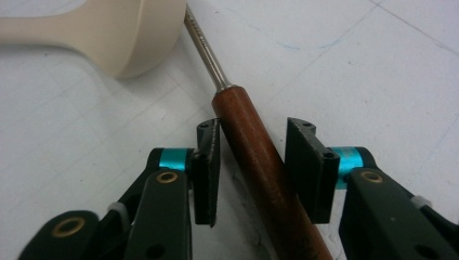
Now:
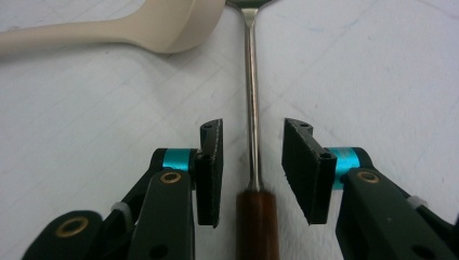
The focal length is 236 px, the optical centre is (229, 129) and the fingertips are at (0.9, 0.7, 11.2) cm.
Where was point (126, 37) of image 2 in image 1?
[66, 42]
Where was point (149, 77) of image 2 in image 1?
[96, 88]
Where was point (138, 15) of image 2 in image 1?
[78, 14]
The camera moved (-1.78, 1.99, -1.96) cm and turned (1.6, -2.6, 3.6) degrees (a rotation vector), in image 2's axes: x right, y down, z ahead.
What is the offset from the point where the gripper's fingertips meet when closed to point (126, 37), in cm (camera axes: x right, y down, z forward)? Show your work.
Match in image 1: (66, 42)
Lens distortion: small
Without the rotation = (66, 42) rotated by (-1.6, 2.6, -3.6) degrees = (78, 61)
Disparity in x = 78 - 126 = -48 px
Pixels from centre = 78 - 229 = -151 px
Depth = (focal length * move right - pixels from centre * move ahead) / disparity = (236 * (-1.78) - (-151) * (-1.96)) / (-48) = (-420.08 - 295.96) / (-48) = -716.04 / (-48) = 14.9 cm
Right of the camera = (x - centre x) * depth / focal length = (126 - 229) * 14.9 / 236 = -6.5 cm
Down from the camera = (y - centre y) * depth / focal length = (37 - 129) * 14.9 / 236 = -5.8 cm
Offset = (right, down, depth) - fingertips = (-6.5, -5.8, 14.9) - (0.9, 0.7, 11.2) = (-7.4, -6.5, 3.7) cm
Between the fingers? no
